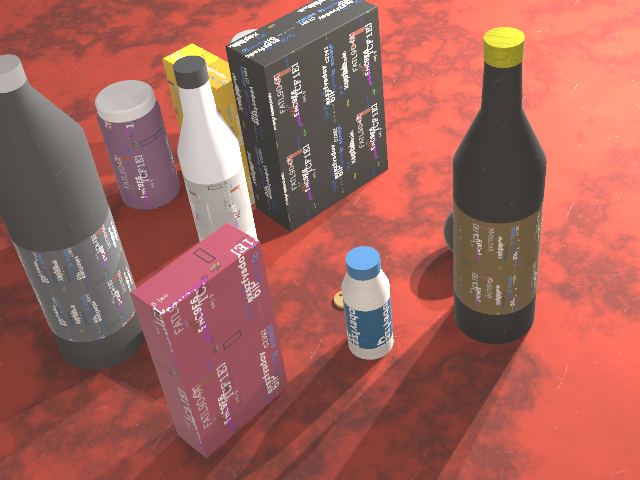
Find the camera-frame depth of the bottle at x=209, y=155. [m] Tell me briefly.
About 0.878 m.

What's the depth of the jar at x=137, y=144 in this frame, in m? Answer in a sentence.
I'd estimate 0.992 m.

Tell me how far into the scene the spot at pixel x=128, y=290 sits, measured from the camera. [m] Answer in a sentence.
Its depth is about 0.865 m.

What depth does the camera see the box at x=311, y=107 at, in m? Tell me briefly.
Roughly 0.936 m.

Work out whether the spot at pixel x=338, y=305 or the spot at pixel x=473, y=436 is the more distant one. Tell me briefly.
the spot at pixel x=338, y=305

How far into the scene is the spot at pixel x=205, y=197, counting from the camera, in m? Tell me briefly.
0.909 m.

